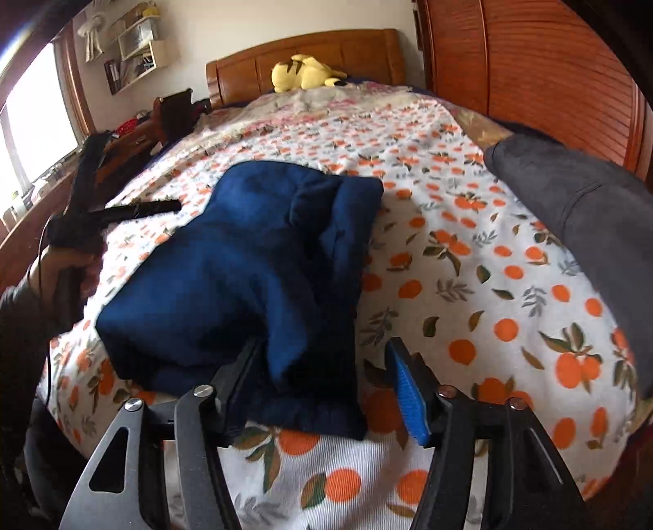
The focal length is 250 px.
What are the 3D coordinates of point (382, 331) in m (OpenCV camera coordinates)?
(0.048, 0.057, 0.208)

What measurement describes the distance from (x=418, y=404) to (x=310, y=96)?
1.690 m

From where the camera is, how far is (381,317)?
0.220 meters

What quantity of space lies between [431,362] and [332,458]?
105 millimetres

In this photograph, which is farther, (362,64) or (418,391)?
(362,64)

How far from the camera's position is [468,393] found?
0.148 m

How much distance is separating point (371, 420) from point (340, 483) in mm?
52

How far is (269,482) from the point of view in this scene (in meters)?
0.123

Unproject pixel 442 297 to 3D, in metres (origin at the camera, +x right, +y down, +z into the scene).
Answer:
(0.112, 0.031, 0.222)

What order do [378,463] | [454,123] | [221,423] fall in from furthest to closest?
[454,123], [378,463], [221,423]

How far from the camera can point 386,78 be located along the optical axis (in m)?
1.414

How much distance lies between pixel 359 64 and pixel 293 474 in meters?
2.029

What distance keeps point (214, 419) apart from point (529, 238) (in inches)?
14.81

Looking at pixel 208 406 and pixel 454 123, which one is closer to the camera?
pixel 208 406

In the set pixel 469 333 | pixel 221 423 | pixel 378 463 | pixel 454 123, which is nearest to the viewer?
pixel 221 423

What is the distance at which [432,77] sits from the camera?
1131mm

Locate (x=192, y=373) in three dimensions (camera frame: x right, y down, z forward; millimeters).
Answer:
(-98, 78, 152)

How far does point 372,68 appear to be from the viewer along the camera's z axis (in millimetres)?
1378

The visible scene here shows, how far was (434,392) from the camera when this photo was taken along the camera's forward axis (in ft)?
0.231

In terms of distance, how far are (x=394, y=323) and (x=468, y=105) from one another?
1181mm

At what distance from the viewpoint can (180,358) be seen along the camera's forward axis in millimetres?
147

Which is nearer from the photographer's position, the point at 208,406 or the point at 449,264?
the point at 208,406

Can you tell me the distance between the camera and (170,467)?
12.6 centimetres
